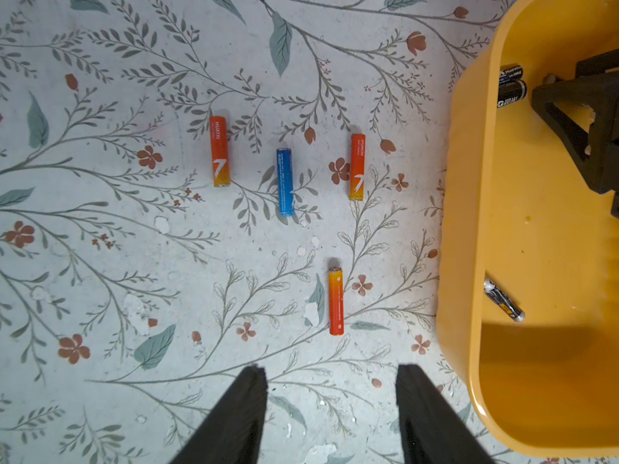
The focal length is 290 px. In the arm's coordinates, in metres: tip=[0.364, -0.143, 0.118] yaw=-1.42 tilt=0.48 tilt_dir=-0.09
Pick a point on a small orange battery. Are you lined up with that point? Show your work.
Small orange battery: pixel (334, 277)
Spot straight below the gripper: (320, 290)
Offset right in the picture ≈ 0.009 m
Offset up in the picture ≈ 0.011 m
Picture right, in the arm's axes = (cos(yaw), sin(yaw)) = (cos(-1.42), sin(-1.42)) = (0.150, -0.989)
Picture up, in the arm's axes = (-sin(yaw), cos(yaw)) = (0.989, 0.150)
Move = offset right * picture right + offset up * picture up = 0.009 * (0.150, -0.989) + 0.011 * (0.989, 0.150) = (0.012, -0.007) m
New position = tip + move = (0.364, -0.143) + (0.012, -0.007) = (0.376, -0.150) m
Length of the move = sqrt(0.012^2 + (-0.007)^2) = 0.014 m
Lined up (within 0.02 m)? 0.014 < 0.02, so yes
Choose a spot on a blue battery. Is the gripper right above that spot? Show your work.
Blue battery: pixel (285, 155)
Spot straight below the gripper: (320, 290)
Offset right in the picture ≈ -0.024 m
Offset up in the picture ≈ 0.090 m
Picture right, in the arm's axes = (cos(yaw), sin(yaw)) = (cos(-1.42), sin(-1.42)) = (0.150, -0.989)
Picture up, in the arm's axes = (-sin(yaw), cos(yaw)) = (0.989, 0.150)
Move = offset right * picture right + offset up * picture up = -0.024 * (0.150, -0.989) + 0.090 * (0.989, 0.150) = (0.085, 0.037) m
New position = tip + move = (0.364, -0.143) + (0.085, 0.037) = (0.449, -0.106) m
Length of the move = sqrt(0.085^2 + 0.037^2) = 0.093 m
Lined up (within 0.02 m)? 0.093 >= 0.02, so no
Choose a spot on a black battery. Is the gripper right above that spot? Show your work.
Black battery: pixel (513, 90)
Spot straight below the gripper: (320, 290)
Offset right in the picture ≈ 0.140 m
Offset up in the picture ≈ 0.136 m
Picture right, in the arm's axes = (cos(yaw), sin(yaw)) = (cos(-1.42), sin(-1.42)) = (0.150, -0.989)
Picture up, in the arm's axes = (-sin(yaw), cos(yaw)) = (0.989, 0.150)
Move = offset right * picture right + offset up * picture up = 0.140 * (0.150, -0.989) + 0.136 * (0.989, 0.150) = (0.156, -0.118) m
New position = tip + move = (0.364, -0.143) + (0.156, -0.118) = (0.520, -0.261) m
Length of the move = sqrt(0.156^2 + (-0.118)^2) = 0.196 m
Lined up (within 0.02 m)? 0.196 >= 0.02, so no
